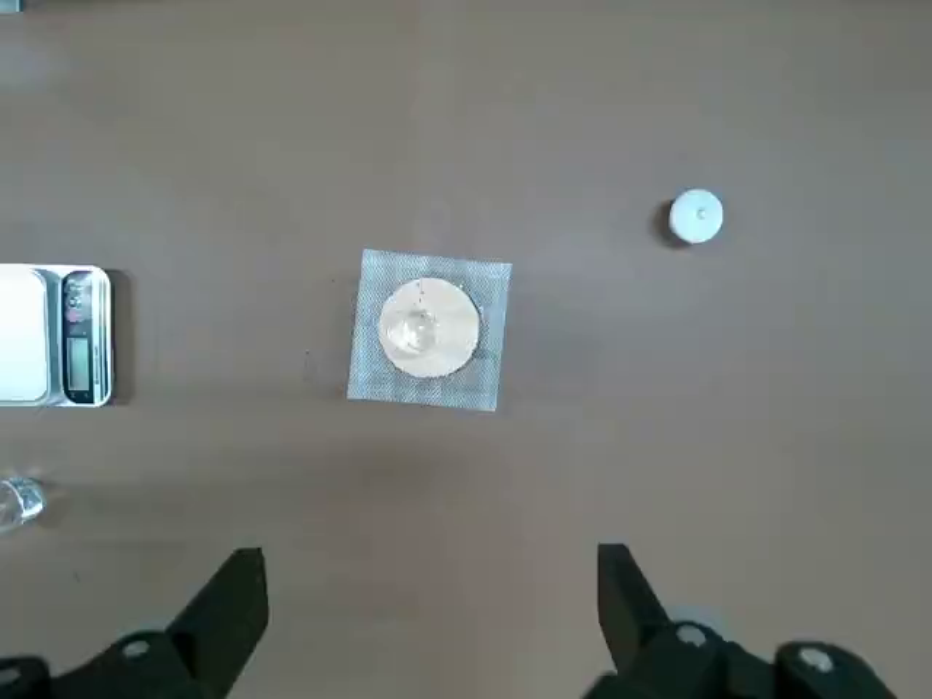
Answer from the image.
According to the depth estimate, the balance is 0.578 m from the camera.
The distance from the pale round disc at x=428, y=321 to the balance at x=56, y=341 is 0.410 m.
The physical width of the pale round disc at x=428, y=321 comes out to 0.082 m.
